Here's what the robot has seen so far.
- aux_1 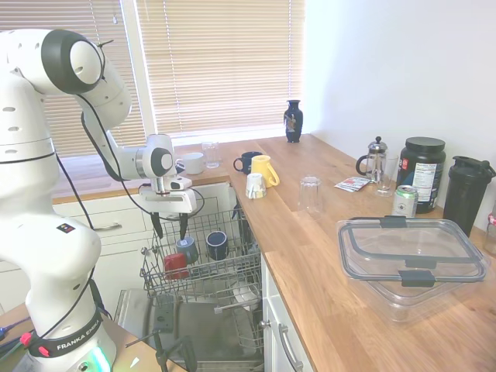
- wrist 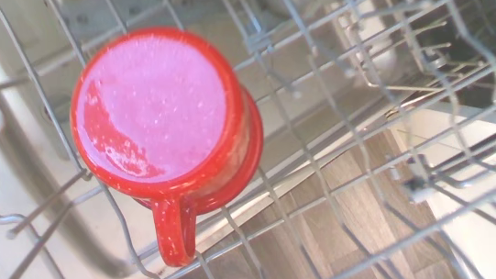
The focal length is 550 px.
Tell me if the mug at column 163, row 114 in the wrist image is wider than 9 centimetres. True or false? false
